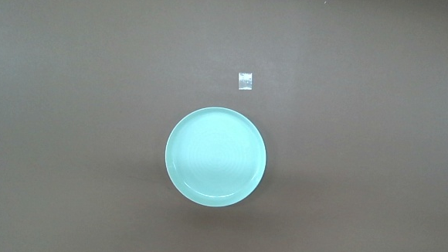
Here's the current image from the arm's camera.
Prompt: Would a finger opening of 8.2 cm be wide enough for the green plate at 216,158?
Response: no

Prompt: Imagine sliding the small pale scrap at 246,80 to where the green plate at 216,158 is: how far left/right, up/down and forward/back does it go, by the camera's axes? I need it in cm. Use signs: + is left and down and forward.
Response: 5.5, 14.0, 2.0

